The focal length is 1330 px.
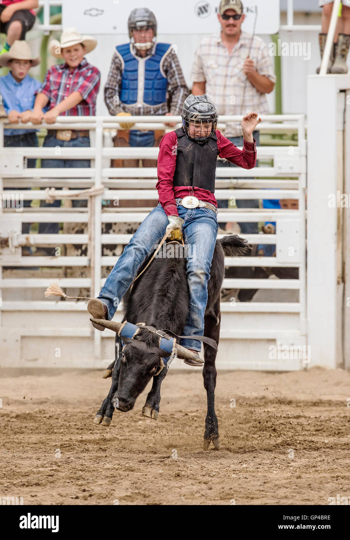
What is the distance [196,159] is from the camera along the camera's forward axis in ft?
36.2

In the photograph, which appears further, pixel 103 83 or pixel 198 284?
pixel 103 83

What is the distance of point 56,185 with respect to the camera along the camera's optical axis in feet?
56.4

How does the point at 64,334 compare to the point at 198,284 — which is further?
the point at 64,334

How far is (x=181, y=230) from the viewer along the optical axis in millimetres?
10773

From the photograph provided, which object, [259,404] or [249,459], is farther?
[259,404]

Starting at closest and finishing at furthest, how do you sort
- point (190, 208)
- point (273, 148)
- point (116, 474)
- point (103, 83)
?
1. point (116, 474)
2. point (190, 208)
3. point (273, 148)
4. point (103, 83)

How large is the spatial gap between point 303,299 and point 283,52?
4.33m

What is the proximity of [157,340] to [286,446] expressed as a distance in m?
2.14

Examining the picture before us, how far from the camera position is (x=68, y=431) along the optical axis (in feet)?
38.9

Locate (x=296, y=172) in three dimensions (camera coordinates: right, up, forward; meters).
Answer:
(1.53, 1.23, 16.78)

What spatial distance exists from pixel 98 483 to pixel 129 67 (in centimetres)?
900

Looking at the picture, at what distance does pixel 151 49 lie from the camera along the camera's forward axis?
16.7 meters

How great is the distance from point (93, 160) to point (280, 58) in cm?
447

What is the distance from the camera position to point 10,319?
55.8 feet

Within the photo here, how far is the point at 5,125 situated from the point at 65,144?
0.81 metres

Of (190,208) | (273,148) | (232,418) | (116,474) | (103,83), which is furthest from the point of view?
(103,83)

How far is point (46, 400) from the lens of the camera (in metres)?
14.4

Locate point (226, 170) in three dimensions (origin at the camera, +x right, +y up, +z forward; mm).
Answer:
(641, 1250, 16672)

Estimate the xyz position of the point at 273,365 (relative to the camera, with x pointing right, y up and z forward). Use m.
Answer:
(1.25, -1.21, 16.81)

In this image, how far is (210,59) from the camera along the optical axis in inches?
673

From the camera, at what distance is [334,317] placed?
1675 centimetres

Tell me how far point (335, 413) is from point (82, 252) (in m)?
5.13
